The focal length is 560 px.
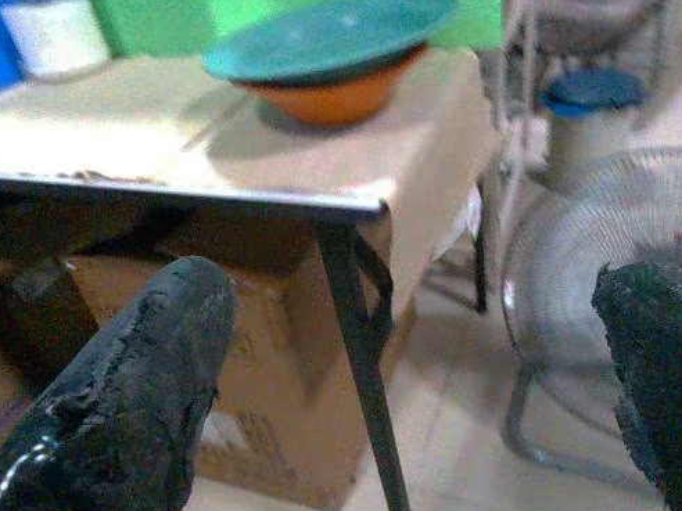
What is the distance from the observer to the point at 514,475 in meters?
0.878

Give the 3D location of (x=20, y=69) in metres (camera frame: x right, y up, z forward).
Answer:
(-0.433, 0.252, 0.778)

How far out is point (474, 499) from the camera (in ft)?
2.832

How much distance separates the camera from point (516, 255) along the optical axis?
2.639 ft

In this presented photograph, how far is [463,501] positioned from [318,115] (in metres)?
0.673

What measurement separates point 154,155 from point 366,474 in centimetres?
66.7

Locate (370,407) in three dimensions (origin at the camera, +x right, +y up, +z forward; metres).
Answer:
(0.032, -0.157, 0.581)

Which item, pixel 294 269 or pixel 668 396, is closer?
pixel 668 396

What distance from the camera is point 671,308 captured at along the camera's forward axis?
75 mm

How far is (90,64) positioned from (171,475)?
785 millimetres

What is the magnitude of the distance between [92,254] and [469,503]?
650 mm

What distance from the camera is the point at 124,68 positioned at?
27.96 inches

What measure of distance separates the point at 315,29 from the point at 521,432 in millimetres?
719

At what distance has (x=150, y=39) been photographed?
2.432ft

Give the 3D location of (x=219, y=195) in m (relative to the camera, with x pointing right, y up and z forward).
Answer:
(-0.085, 0.042, 0.403)

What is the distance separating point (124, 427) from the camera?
66mm

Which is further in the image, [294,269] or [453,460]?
[453,460]

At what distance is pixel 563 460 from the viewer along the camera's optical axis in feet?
2.851

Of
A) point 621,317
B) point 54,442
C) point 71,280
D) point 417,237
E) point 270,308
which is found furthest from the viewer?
point 71,280

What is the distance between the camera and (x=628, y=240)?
0.730 metres

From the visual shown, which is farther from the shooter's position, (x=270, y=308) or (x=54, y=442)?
(x=270, y=308)

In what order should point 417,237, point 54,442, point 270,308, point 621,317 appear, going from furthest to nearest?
point 270,308 > point 417,237 > point 621,317 > point 54,442

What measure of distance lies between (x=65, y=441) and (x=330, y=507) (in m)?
0.884
